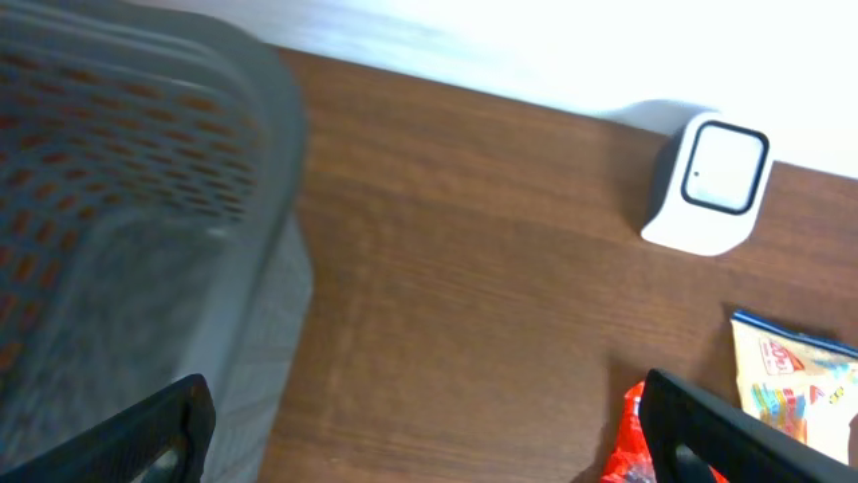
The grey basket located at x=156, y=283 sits forty-one centimetres from the gripper's fingertips.
